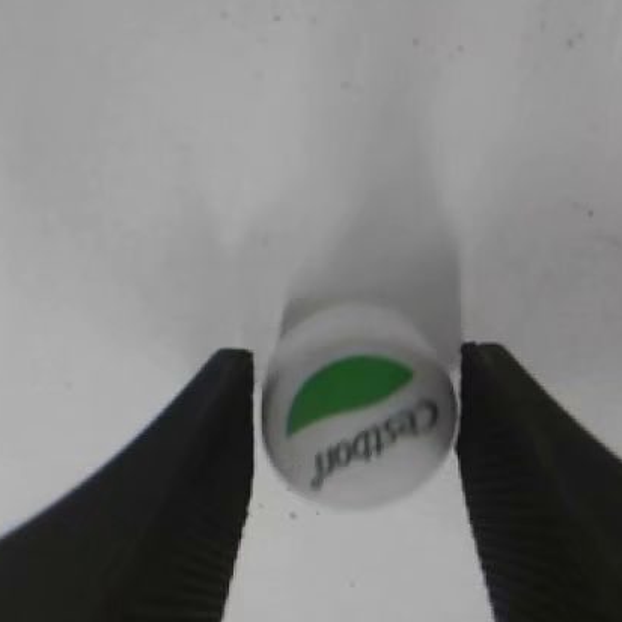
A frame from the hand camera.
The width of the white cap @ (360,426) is 3cm.
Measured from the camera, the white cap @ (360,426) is 11cm away.
